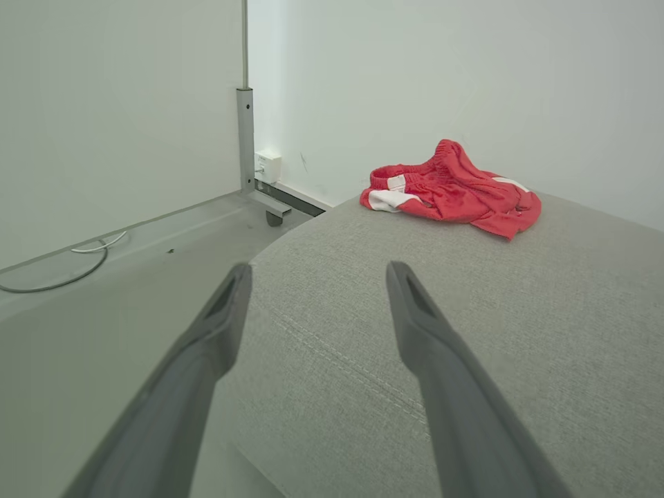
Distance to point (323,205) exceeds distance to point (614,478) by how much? 857 millimetres
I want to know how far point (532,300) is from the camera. 300 millimetres
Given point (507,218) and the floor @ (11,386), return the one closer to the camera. Point (507,218)
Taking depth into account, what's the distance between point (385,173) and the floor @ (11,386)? 671 millimetres
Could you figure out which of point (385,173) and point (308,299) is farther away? Point (385,173)
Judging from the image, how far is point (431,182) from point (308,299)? 257 millimetres
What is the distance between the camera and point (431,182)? 460 millimetres
